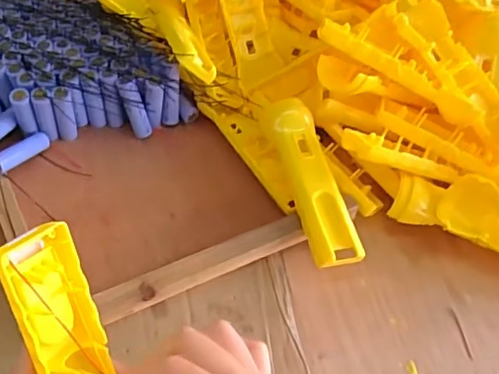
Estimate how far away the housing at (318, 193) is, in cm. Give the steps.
Edge pixels: (279, 101), (344, 264)
True span ~ 16.0 cm
Span in the image = sqrt((344 - 279)**2 + (264 - 101)**2) = 175 px
Focal length ~ 540 px
Distance = focal length * true span / span in the image = 540 * 16.0 / 175 = 49.4 cm
